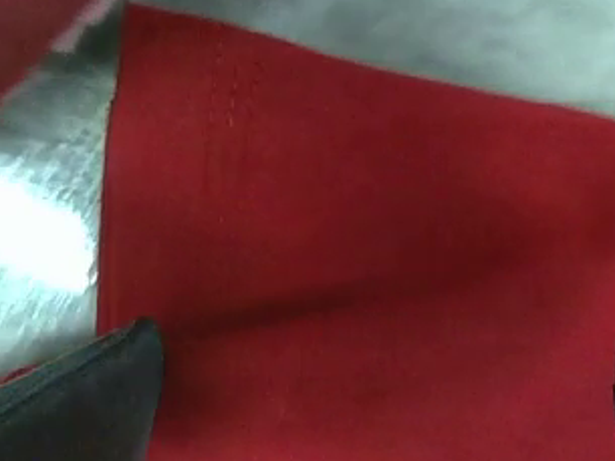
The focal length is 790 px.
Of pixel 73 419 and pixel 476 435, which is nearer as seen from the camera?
pixel 73 419

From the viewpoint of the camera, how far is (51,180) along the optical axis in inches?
6.23

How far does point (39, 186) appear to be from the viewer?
15.9 centimetres

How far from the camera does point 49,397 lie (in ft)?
0.366

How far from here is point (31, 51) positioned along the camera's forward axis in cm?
9.7

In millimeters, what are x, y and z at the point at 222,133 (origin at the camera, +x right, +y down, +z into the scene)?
(-16, -18, 156)

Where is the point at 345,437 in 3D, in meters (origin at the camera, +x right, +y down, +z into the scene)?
(0.009, 0.046, 0.173)

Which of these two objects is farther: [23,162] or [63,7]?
[23,162]

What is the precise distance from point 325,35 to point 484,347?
74 mm

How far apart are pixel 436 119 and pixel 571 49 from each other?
0.100 feet

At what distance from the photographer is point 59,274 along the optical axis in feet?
0.538

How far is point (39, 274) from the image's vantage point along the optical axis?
0.537ft

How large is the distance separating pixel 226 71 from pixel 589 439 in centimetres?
11.6

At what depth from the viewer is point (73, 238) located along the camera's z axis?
162 mm

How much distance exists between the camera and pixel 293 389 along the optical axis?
170 mm

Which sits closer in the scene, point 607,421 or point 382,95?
point 382,95

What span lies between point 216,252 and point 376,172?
36 mm

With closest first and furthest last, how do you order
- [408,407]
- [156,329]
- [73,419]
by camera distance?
[73,419], [156,329], [408,407]

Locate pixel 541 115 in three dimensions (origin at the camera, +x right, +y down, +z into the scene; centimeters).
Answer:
(4.7, -2.3, 15.6)

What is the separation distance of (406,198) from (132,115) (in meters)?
0.055

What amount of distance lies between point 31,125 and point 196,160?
30mm

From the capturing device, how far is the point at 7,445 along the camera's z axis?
100mm

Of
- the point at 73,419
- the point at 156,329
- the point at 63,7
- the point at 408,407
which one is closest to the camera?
the point at 63,7
